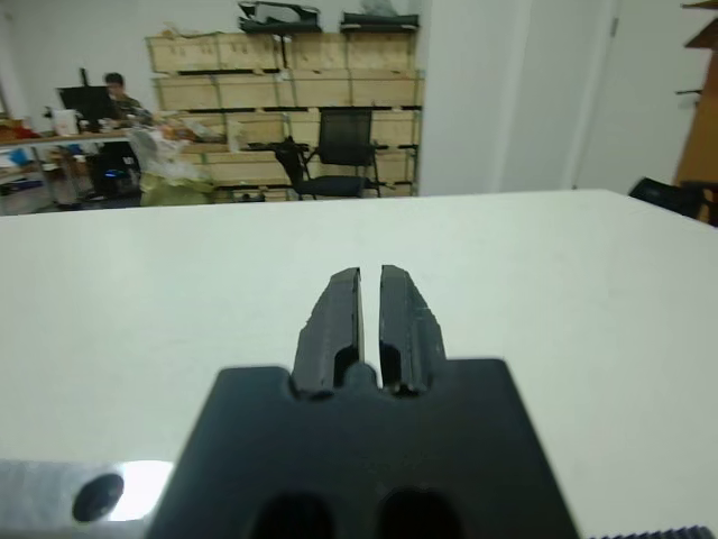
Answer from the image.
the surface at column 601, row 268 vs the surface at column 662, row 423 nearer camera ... surface at column 662, row 423
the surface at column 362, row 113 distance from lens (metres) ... 2.28
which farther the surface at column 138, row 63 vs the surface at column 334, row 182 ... surface at column 138, row 63
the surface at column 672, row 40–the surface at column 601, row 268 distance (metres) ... 2.19
